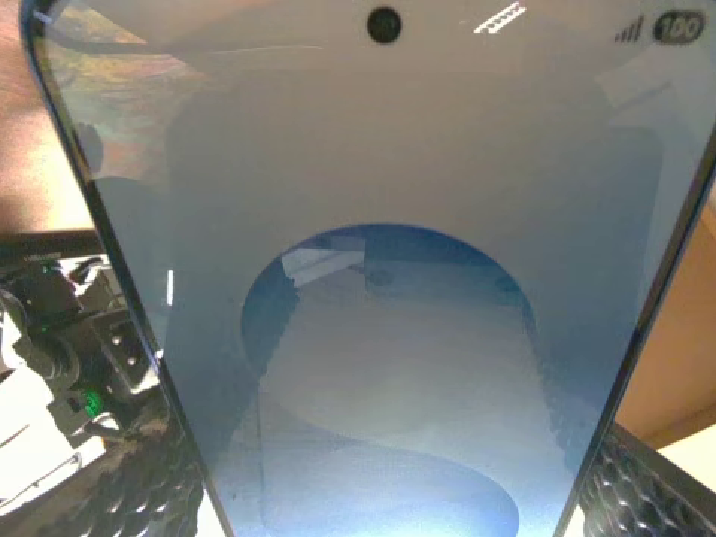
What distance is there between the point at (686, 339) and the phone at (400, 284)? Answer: 99.2 cm
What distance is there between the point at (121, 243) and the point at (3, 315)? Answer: 56.9 cm
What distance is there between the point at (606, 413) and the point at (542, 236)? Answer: 3.5 cm
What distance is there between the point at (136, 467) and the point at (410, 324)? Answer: 4.6 cm
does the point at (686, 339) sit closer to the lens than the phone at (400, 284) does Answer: no
